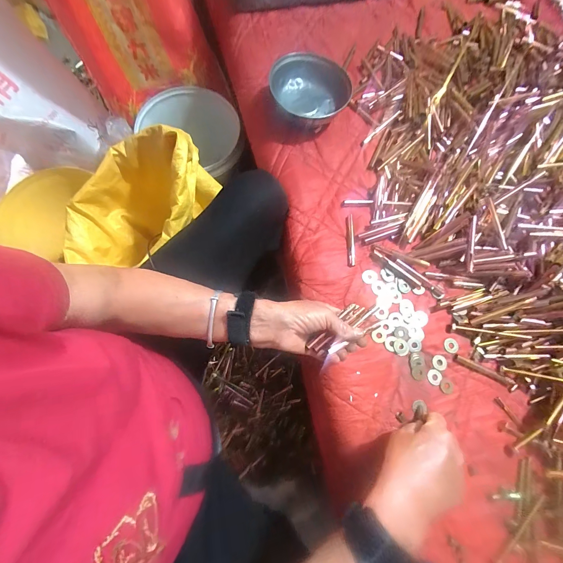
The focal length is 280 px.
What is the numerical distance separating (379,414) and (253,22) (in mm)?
772

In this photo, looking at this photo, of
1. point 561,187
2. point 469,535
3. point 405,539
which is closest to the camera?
point 405,539

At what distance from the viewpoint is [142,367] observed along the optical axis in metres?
0.297

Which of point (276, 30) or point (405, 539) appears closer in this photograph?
point (405, 539)

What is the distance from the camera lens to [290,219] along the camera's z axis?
18.12 inches

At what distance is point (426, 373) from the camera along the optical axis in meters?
0.408

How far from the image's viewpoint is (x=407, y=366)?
41.0 cm

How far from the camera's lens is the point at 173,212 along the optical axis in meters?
0.488

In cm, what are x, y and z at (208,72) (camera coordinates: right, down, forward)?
(-20.5, -58.8, 78.5)

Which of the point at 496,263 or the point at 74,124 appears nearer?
the point at 496,263

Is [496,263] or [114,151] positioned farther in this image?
[114,151]

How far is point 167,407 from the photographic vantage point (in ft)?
1.050

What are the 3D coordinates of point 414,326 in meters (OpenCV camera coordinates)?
(0.203, 0.068, 0.425)

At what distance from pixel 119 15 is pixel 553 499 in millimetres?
1147

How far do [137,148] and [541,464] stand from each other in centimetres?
82.5

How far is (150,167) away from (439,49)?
2.109 feet

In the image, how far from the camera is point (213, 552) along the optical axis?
20.98 inches

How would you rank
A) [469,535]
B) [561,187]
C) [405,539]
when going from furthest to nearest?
[561,187], [469,535], [405,539]

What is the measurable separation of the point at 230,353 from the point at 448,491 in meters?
0.534

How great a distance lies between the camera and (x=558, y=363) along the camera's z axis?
1.305ft

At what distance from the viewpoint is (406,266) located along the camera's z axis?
448 millimetres

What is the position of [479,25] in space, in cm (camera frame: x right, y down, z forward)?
(43.2, -55.8, 60.6)

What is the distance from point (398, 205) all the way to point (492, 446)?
1.238ft
